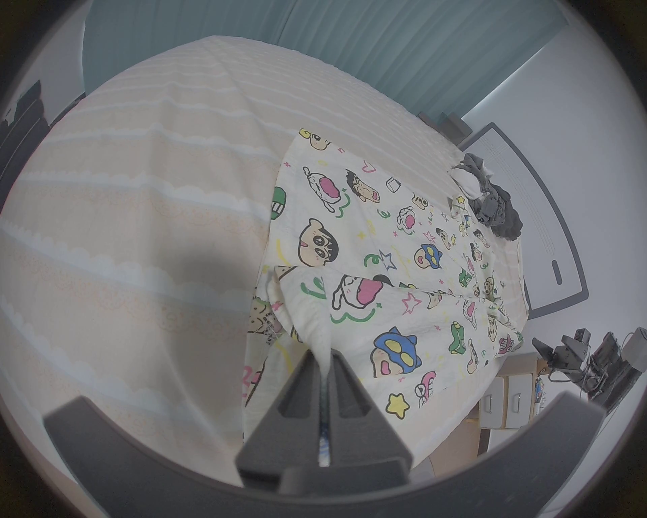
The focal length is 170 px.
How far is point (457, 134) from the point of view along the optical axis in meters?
1.120

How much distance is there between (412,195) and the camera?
0.272m

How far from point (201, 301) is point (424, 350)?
176 millimetres

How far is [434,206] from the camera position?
29.4 cm

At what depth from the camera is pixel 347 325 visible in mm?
104

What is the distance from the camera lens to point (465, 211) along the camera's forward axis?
344mm

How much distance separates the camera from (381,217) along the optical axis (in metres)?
0.213

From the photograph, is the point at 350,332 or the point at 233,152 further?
the point at 233,152

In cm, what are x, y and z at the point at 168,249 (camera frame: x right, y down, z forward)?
(-10.8, -0.6, 9.7)

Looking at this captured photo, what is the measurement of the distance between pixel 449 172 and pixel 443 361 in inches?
28.80

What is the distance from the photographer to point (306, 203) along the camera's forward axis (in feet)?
0.529

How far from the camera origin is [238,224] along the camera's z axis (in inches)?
5.03

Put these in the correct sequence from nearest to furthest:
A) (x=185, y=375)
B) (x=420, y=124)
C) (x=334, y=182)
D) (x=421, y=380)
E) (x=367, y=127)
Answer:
1. (x=185, y=375)
2. (x=421, y=380)
3. (x=334, y=182)
4. (x=367, y=127)
5. (x=420, y=124)

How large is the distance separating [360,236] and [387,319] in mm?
87

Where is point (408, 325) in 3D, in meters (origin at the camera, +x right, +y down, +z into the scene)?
(0.072, 0.056, 0.132)

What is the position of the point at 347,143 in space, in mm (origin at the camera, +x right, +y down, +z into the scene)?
(40, -193, 260)

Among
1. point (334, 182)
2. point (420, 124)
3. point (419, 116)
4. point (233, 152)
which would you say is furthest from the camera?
point (419, 116)

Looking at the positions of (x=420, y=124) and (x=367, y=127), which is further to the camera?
(x=420, y=124)

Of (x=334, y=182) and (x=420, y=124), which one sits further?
(x=420, y=124)

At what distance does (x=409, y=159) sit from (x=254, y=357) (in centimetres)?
49.5

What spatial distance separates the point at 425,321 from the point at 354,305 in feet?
0.285

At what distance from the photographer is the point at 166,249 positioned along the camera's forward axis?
0.316 ft

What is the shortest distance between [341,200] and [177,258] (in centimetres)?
15.9
